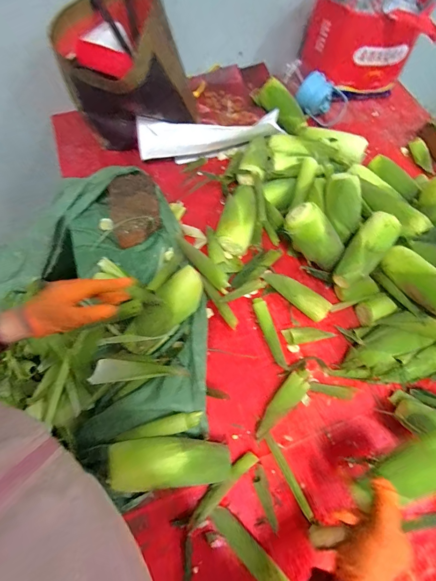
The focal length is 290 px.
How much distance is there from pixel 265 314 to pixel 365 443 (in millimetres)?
296

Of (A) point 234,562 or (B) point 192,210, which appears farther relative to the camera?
(B) point 192,210

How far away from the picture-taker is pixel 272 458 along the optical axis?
0.508 metres

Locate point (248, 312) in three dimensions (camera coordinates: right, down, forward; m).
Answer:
(0.067, 0.049, 0.632)

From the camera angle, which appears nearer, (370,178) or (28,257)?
(370,178)

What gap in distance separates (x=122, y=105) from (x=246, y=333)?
0.671m

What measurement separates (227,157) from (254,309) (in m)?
0.480

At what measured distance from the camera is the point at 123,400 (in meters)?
0.509

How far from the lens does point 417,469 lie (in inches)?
15.42

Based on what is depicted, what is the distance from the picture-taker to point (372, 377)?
0.567m

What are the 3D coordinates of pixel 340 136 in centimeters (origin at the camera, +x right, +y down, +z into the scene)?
(33.4, -41.9, 78.1)

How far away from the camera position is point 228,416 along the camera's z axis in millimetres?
540

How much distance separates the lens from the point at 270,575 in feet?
1.374

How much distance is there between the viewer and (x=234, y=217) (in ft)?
2.110

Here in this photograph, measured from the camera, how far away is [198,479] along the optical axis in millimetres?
442

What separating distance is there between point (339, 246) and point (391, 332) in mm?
193

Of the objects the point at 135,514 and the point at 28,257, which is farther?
the point at 28,257

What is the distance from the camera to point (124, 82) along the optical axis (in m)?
0.609

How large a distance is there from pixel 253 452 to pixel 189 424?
128mm

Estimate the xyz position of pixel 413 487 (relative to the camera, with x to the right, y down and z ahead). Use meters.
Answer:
(0.260, 0.262, 0.382)

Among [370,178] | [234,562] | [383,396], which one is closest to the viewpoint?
[234,562]

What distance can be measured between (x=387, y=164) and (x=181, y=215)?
54.6 centimetres

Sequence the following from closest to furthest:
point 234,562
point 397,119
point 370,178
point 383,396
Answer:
1. point 234,562
2. point 383,396
3. point 370,178
4. point 397,119
